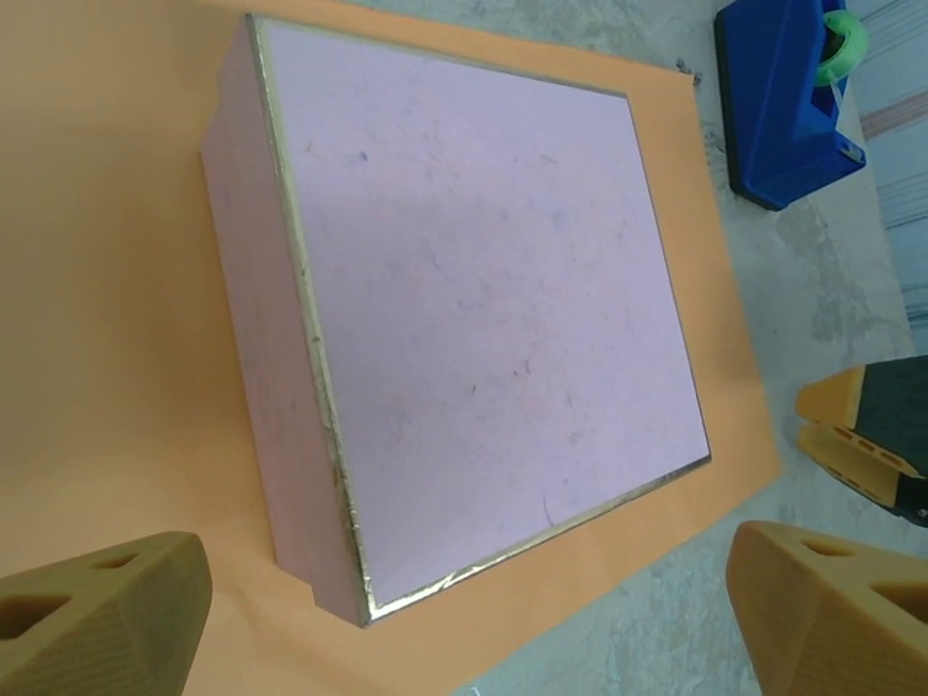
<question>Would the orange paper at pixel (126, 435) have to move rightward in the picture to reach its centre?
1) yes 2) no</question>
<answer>1</answer>
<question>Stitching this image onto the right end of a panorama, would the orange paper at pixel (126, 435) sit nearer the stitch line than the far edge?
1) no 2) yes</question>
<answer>2</answer>
